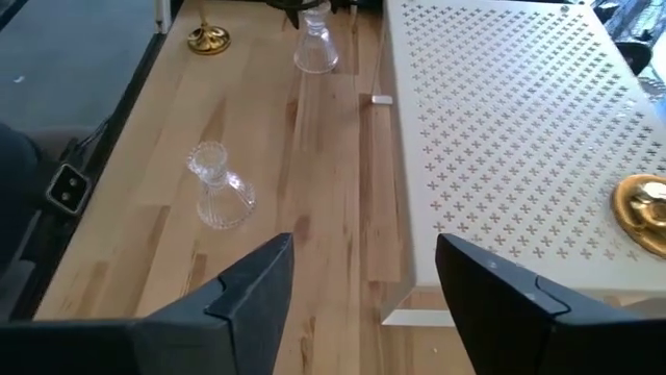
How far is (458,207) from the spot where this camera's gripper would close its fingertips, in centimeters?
14.3

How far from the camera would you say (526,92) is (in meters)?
0.30

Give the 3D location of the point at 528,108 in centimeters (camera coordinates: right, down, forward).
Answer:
(16.3, -6.7, 28.8)

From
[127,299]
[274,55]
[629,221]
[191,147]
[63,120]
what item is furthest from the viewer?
[63,120]

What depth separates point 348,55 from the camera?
549 mm

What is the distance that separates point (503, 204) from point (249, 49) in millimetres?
467

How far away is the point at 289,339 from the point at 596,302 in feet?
1.00

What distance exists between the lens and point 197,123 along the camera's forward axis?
1.505 ft

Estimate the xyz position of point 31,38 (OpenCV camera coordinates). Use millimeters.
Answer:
(-1602, -772, 1741)

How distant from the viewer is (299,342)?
0.32 meters

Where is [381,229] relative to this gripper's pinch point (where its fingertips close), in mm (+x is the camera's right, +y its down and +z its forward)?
(39, 31, 280)

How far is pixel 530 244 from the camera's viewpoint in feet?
0.72

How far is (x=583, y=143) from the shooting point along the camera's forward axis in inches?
10.64

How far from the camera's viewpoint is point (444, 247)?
9.8cm

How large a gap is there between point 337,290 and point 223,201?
0.549 feet

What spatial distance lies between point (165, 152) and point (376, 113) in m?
0.29

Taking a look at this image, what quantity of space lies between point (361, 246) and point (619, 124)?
26.2 centimetres

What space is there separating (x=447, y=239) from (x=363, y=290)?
26.9cm

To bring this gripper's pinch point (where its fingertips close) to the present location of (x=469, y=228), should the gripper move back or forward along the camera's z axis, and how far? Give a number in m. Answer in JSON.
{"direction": "forward", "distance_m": 0.115}

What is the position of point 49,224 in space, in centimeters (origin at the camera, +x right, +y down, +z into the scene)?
(-31.8, 4.2, 36.6)

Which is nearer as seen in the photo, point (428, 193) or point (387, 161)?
point (428, 193)

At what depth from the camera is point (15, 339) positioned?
34mm

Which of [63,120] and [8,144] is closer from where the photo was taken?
[8,144]

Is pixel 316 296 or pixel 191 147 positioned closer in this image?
pixel 316 296

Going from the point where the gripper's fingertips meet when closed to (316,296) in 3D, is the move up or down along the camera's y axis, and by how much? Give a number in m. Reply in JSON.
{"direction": "down", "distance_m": 0.095}

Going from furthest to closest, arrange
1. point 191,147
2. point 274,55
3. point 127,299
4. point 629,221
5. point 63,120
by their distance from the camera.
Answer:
point 63,120 → point 274,55 → point 191,147 → point 127,299 → point 629,221

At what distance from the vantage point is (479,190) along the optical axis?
0.24 metres
